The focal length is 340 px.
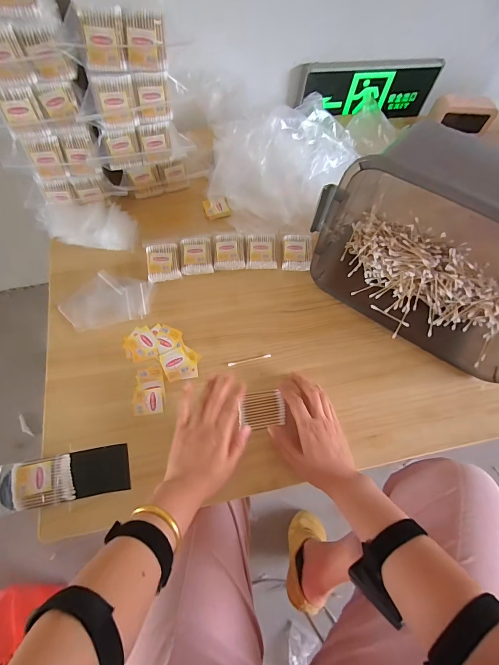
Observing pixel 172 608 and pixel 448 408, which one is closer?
pixel 172 608

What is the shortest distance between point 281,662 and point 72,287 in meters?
0.942

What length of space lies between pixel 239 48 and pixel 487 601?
1.148 meters

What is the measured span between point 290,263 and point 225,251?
122mm

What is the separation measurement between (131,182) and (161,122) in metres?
0.128

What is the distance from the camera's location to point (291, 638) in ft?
2.607

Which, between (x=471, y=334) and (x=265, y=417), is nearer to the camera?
(x=265, y=417)

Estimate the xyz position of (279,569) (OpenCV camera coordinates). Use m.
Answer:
(0.078, 0.607, 0.859)

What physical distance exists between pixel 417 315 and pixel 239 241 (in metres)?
0.345

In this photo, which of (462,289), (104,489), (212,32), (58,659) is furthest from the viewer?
(212,32)

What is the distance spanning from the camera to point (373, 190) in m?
0.618

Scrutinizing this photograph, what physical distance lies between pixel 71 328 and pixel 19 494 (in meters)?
0.247

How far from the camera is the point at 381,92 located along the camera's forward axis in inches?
31.50

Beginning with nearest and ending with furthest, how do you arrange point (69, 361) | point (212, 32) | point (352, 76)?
point (69, 361)
point (352, 76)
point (212, 32)

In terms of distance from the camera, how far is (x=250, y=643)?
41.4 centimetres

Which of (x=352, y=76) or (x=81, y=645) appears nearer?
(x=81, y=645)

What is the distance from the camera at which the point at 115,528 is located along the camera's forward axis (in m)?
0.356

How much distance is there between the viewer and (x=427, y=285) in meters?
0.593

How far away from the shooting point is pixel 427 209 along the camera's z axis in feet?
2.276

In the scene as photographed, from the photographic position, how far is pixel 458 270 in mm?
579

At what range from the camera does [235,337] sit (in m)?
0.562

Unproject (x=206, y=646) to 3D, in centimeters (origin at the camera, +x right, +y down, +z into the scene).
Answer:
(-4.8, 35.4, 37.8)

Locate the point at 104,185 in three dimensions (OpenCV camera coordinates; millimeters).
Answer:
(-272, -276, 631)
